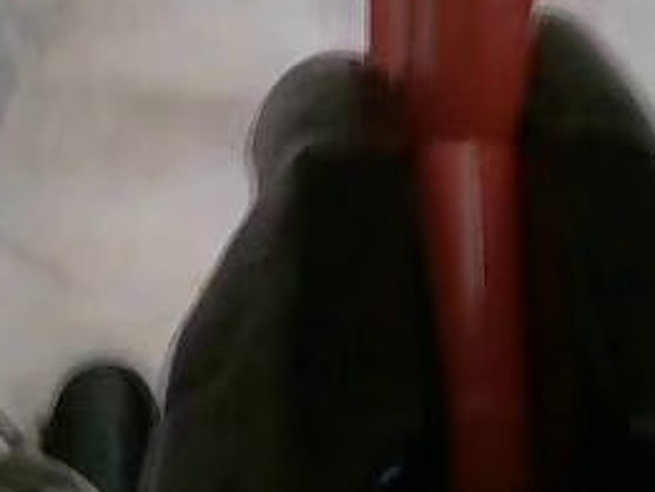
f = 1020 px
please estimate depth for pixel column 475, row 119 Answer: About 0.070 m.
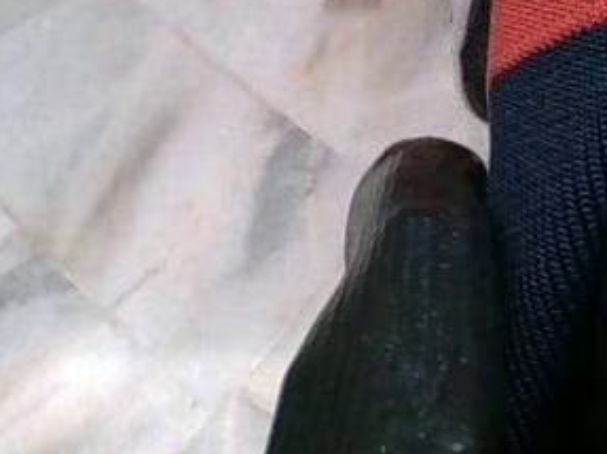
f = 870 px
please estimate depth for pixel column 58, row 214 Answer: About 1.137 m.
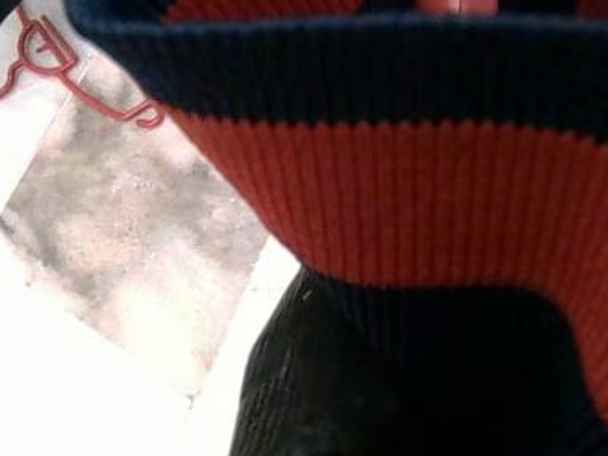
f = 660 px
please estimate depth for pixel column 177, row 319 Answer: About 0.700 m.
